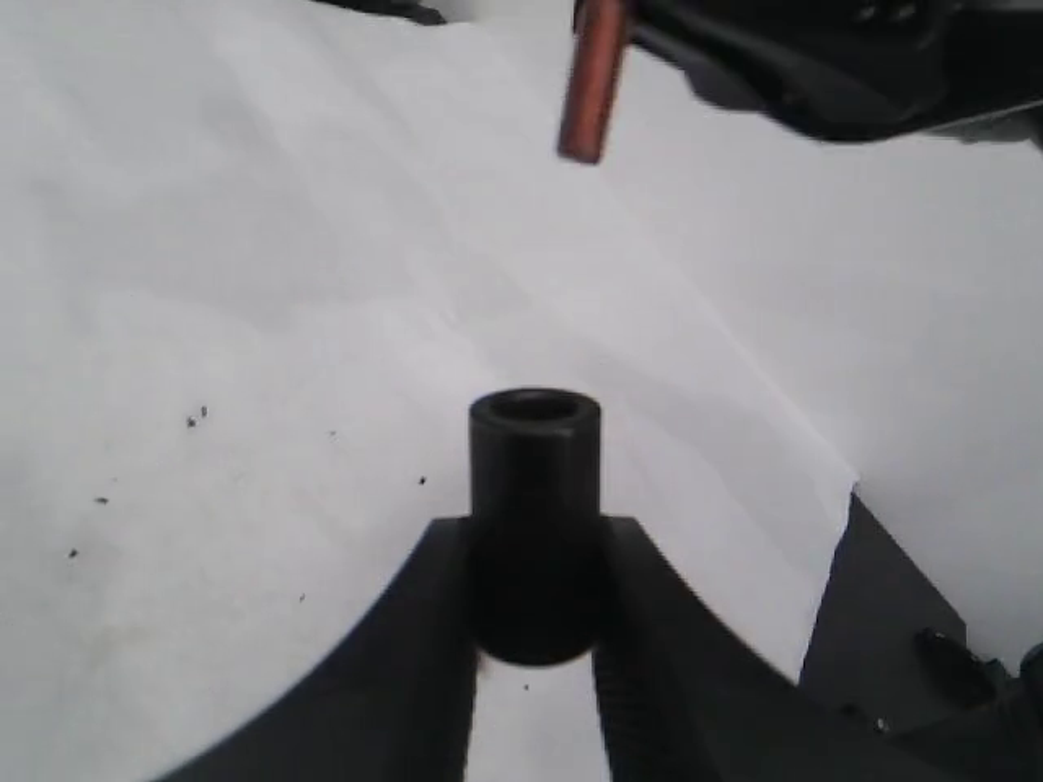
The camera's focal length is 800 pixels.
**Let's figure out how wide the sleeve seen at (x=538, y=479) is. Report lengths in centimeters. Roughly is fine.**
2 cm

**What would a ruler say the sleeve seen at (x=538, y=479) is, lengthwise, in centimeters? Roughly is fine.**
4 cm

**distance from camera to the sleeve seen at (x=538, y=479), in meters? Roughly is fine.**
0.10 m

